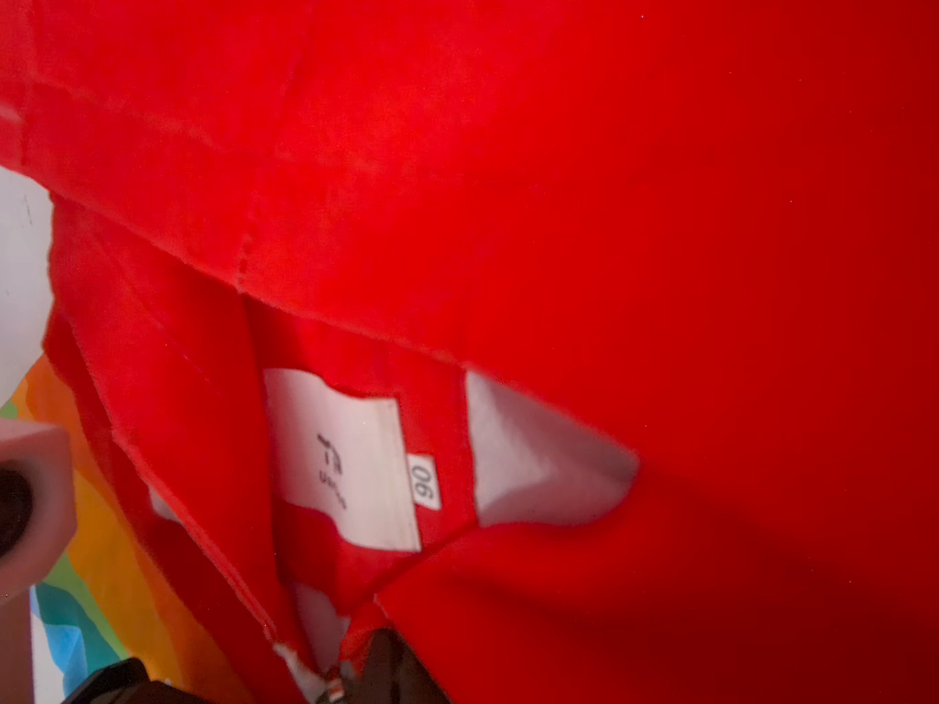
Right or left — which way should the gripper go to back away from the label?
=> Right
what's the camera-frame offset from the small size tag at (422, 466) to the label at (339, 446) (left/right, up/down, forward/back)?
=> Left 0.018 meters; up 0.002 meters; forward 0.012 meters
